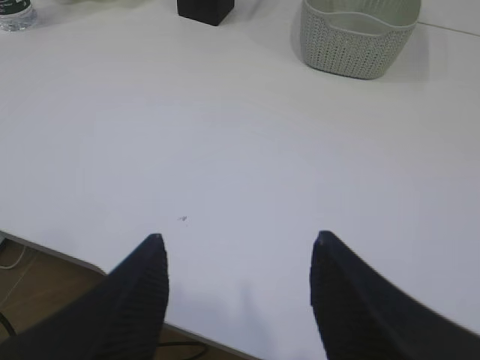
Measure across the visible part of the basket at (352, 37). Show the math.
True size ≈ 13.6 cm
Edge pixels: (301, 39), (407, 39)
Size in the image = 407 - 301 = 106 px
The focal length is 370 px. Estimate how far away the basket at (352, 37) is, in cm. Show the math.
Depth = focal length * true size / size in the image = 370 * 13.6 / 106 = 47.5 cm
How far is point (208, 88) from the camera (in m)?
0.498
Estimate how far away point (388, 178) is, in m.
0.417
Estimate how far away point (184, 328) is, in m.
0.309
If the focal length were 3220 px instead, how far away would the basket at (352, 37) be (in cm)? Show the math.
Depth = focal length * true size / size in the image = 3220 * 13.6 / 106 = 413.1 cm
